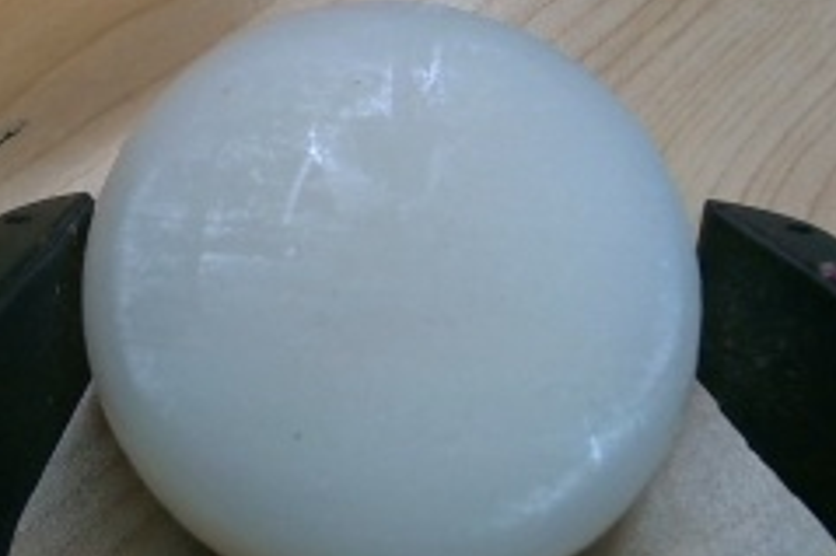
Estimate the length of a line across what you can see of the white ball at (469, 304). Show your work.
Real size ≈ 6.1 cm
Endpoints: (85, 304), (697, 304)
Apparent size = 697 - 85 = 612 px
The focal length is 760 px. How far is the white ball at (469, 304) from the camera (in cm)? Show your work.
Depth = focal length · real size / apparent size = 760 · 6.1 / 612 = 7.6 cm
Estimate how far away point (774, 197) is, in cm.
11.8
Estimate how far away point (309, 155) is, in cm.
7.8
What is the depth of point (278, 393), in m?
0.071
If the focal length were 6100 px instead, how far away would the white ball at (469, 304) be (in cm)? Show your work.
Depth = focal length · real size / apparent size = 6100 · 6.1 / 612 = 60.8 cm
